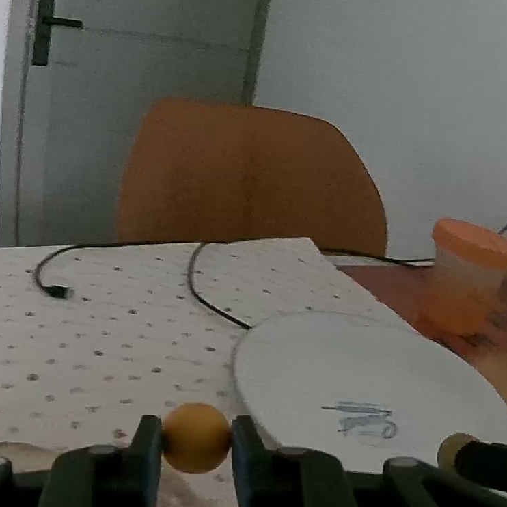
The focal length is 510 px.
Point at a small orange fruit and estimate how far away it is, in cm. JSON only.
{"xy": [197, 447], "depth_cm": 13.8}
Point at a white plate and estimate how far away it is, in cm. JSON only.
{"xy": [397, 391], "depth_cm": 36.8}
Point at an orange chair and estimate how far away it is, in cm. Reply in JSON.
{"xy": [250, 180], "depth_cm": 81.3}
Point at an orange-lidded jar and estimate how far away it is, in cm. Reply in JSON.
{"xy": [472, 279], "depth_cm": 46.8}
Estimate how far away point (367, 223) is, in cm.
81.2
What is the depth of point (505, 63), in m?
0.80
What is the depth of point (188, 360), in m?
0.38
